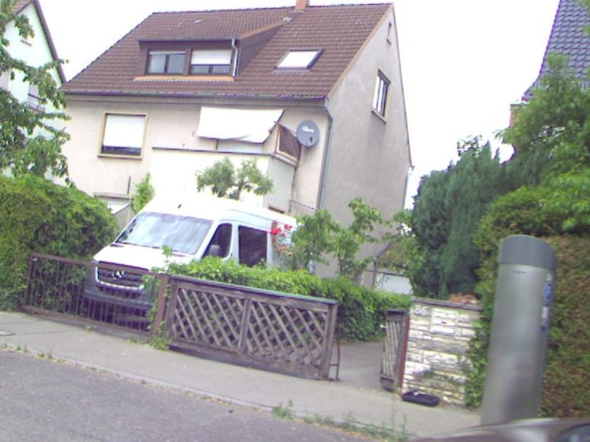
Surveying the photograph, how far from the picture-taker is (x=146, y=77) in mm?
28167

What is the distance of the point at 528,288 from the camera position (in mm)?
6398

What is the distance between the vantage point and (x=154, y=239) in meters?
15.5

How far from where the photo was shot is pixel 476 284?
11.1 m

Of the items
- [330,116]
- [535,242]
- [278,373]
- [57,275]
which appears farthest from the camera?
[330,116]

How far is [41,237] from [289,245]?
5544 mm

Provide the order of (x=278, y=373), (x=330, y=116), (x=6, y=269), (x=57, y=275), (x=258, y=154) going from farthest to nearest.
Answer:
(x=330, y=116) → (x=258, y=154) → (x=57, y=275) → (x=6, y=269) → (x=278, y=373)

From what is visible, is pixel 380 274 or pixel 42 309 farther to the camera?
pixel 380 274

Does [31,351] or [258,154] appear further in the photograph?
[258,154]

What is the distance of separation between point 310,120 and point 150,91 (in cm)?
630

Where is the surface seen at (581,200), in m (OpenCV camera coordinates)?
(3.10, -0.21, 8.89)

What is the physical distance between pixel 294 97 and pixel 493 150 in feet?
43.5

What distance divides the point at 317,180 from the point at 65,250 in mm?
12285

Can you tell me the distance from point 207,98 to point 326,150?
4511mm

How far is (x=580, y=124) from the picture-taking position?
10.5 meters

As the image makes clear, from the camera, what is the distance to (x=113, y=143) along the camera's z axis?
27.8 meters

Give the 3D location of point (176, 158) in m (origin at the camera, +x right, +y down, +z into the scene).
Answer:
(-3.77, -1.88, 24.29)

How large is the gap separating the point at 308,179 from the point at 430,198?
512 inches

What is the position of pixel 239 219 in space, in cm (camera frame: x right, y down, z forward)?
(-110, -2, 1509)

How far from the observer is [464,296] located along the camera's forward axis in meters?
11.2

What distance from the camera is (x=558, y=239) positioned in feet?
29.6

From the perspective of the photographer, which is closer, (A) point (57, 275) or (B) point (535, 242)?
(B) point (535, 242)

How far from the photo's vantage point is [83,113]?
28431mm
